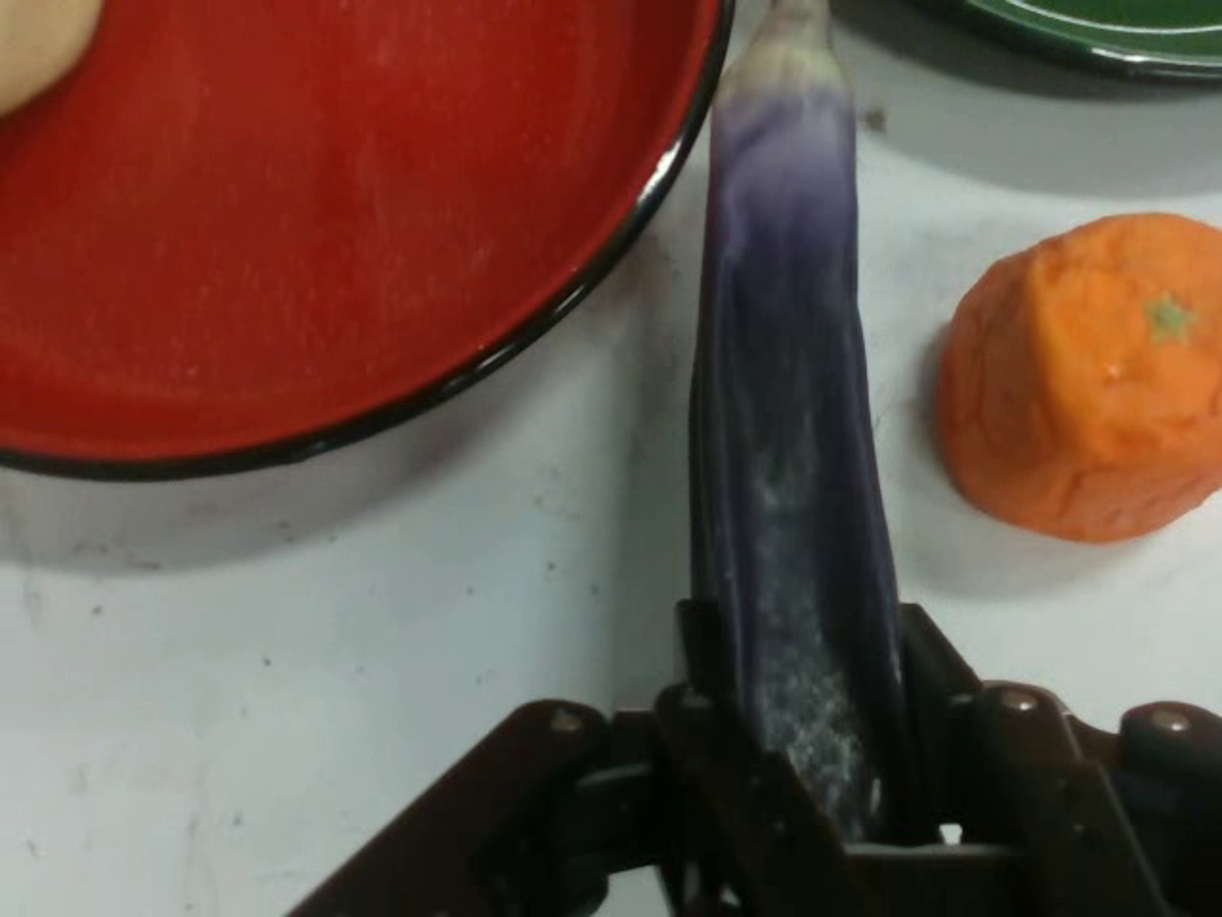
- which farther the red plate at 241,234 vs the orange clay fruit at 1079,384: red plate
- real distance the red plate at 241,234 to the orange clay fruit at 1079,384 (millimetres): 194
